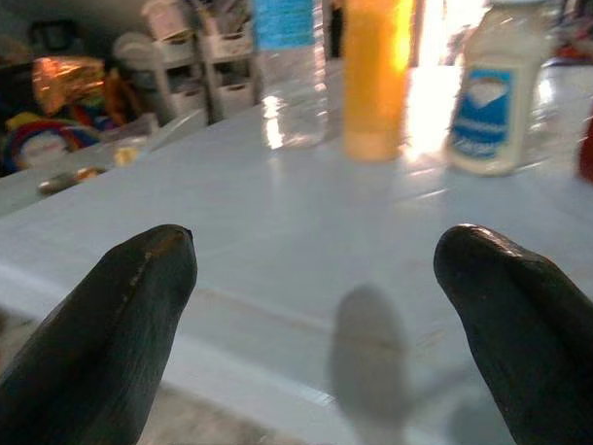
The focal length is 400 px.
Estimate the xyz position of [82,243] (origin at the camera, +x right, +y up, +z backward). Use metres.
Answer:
(-0.144, -0.014, -0.265)

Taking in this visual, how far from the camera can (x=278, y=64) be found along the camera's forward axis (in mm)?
371

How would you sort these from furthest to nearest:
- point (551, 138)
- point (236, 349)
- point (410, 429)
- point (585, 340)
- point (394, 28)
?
point (551, 138) > point (394, 28) > point (236, 349) > point (410, 429) > point (585, 340)

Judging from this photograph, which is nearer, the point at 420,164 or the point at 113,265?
the point at 113,265

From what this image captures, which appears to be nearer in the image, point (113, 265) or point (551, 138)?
point (113, 265)

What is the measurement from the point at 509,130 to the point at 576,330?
0.268 meters

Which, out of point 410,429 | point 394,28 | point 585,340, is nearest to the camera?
point 585,340

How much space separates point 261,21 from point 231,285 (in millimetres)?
255

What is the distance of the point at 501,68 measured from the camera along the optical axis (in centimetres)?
27.3

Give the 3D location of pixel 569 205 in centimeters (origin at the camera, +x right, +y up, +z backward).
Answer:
(18.3, 1.1, -26.4)

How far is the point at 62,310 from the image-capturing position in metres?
0.065

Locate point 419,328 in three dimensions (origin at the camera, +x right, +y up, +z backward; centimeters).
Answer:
(5.5, -4.7, -17.5)

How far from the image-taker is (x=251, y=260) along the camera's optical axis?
0.230 metres

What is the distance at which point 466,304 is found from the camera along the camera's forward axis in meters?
0.089

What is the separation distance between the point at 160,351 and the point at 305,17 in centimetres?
34.6

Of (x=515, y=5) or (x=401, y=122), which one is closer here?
(x=515, y=5)

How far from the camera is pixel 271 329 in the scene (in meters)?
0.182

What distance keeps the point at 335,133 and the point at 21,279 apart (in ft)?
1.056

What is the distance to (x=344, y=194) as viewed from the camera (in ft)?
0.996

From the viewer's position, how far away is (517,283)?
7.2 centimetres

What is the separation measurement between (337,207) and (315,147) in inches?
5.38

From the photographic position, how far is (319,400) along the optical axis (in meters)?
0.146

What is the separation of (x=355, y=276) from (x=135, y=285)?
156 millimetres
